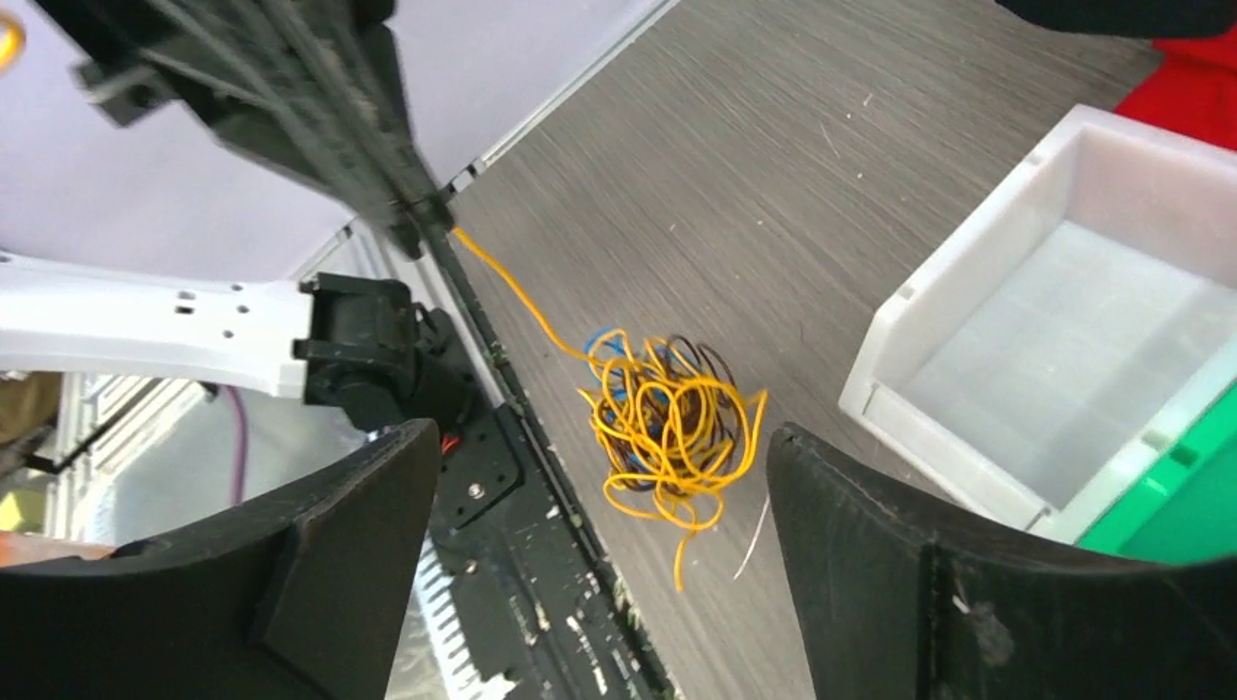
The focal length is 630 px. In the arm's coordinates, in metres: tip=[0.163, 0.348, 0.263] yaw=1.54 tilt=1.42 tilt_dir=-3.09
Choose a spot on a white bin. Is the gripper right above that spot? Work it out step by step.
White bin: at (1045, 360)
Spot straight below the gripper: (807, 594)
Offset right in the image ≈ 0.143 m
Offset up in the image ≈ 0.105 m
Image right, in the arm's axes = (cos(yaw), sin(yaw)) = (cos(1.54), sin(1.54)) = (0.031, 1.000)
Image up, in the arm's axes = (-sin(yaw), cos(yaw)) = (-1.000, 0.031)
Move = offset right × image right + offset up × image up = 0.143 × (0.031, 1.000) + 0.105 × (-1.000, 0.031) = (-0.101, 0.146) m
New position = tip + move = (0.163, 0.348) + (-0.101, 0.146) = (0.062, 0.494) m
Length of the move = √((-0.101)² + 0.146²) = 0.178 m
Lined up (within 0.02 m)? 0.178 ≥ 0.02, so no
